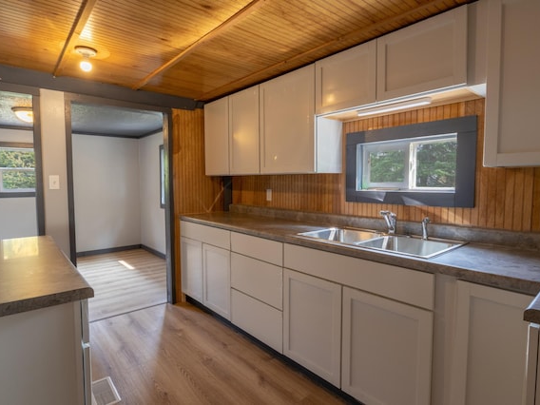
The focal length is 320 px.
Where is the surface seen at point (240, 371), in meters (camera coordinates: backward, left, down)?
(-2.17, 0.20, 1.14)

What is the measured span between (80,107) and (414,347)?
3995 mm

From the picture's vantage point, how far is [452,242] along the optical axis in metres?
1.86

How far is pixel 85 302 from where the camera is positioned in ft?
3.78

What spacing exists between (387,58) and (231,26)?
0.91 m

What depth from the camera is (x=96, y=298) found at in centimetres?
348

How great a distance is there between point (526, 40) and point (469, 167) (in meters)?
0.69

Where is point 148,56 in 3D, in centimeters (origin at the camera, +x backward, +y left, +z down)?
(-225, 86, -103)

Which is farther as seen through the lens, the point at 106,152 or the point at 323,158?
the point at 106,152

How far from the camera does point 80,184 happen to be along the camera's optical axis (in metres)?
5.36

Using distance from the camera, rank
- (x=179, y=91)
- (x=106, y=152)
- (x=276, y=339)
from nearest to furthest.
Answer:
(x=276, y=339)
(x=179, y=91)
(x=106, y=152)

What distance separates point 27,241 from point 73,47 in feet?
4.15

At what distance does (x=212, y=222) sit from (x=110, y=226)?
370cm

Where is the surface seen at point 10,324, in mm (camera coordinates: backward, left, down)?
(-988, 819, 386)

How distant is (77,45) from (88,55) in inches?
3.9

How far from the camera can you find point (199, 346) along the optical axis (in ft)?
8.12

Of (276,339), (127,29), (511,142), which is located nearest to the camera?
(511,142)

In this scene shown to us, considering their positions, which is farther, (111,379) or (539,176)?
(111,379)

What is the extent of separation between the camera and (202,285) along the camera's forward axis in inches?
120

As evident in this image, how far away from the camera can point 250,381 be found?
2.06 m

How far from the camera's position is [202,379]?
2.07m

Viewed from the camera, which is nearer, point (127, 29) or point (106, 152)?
point (127, 29)

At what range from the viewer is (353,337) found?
1758mm
